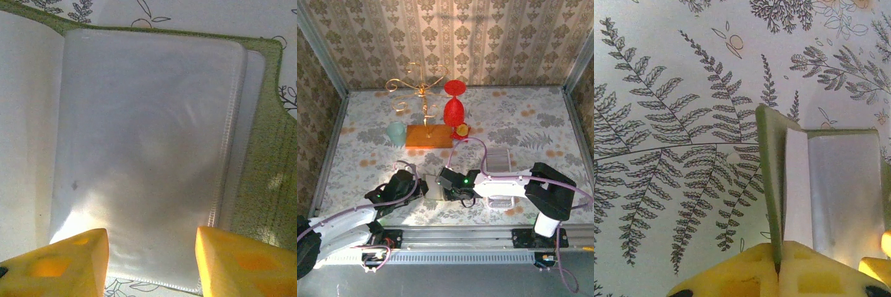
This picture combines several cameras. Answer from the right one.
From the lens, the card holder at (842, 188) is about 15.7 centimetres away.
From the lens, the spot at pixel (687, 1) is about 12.8 centimetres away.
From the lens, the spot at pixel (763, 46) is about 14.8 centimetres away.
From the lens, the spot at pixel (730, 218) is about 12.9 centimetres away.
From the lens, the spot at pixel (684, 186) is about 11.9 centimetres away.
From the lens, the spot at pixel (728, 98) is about 13.4 centimetres away.
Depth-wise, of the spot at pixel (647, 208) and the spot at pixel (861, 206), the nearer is the spot at pixel (647, 208).
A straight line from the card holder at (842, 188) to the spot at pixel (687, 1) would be 12.6 centimetres long.
